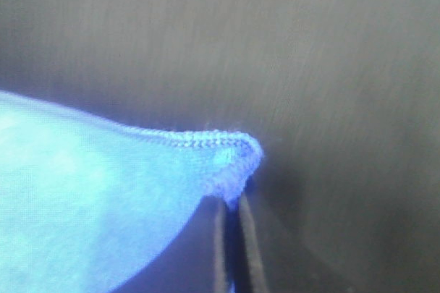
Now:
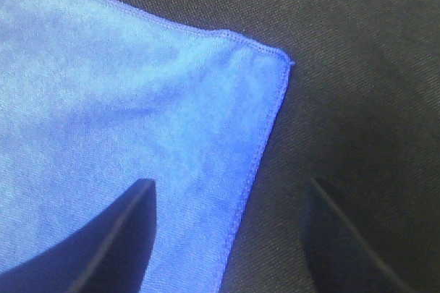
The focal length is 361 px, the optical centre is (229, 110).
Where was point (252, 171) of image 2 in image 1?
hidden
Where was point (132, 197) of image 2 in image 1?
on the gripper
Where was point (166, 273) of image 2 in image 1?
out of view
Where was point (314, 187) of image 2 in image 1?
on the gripper
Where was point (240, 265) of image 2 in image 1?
out of view
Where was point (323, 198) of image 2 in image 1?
on the gripper
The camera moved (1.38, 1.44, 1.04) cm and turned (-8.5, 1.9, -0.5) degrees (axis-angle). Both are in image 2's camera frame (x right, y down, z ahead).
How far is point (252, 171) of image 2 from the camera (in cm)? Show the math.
Match in image 1: hidden, so can't triangulate
Depth ≈ 21.6 cm
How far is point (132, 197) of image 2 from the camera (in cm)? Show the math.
Match in image 1: it moves with the camera, so can't triangulate
Depth ≈ 10.1 cm
